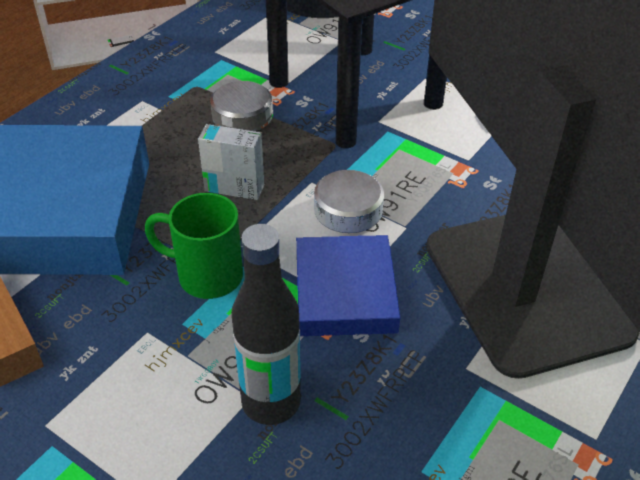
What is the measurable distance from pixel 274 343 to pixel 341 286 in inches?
7.72

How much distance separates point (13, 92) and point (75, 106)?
5.494 ft

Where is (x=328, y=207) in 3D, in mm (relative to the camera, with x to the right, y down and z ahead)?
(10, -39, 966)

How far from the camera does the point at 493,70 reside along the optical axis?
0.876 m

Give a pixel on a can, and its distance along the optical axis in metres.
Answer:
(348,201), 0.972 metres

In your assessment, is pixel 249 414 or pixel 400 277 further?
pixel 400 277

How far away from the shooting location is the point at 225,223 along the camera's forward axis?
36.03 inches

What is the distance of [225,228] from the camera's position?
0.921 m

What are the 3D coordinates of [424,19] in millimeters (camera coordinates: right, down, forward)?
(171, -361, 1334)

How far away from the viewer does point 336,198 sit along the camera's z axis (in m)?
0.976

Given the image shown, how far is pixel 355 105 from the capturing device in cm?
105.3

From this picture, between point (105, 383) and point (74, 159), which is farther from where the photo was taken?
point (74, 159)

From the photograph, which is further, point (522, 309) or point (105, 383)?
point (522, 309)

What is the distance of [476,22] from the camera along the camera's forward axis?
2.920 ft

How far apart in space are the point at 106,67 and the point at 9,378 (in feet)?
1.868

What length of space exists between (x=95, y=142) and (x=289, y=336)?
433 mm

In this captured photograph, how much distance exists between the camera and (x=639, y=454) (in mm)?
777

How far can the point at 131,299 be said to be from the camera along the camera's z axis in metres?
0.909
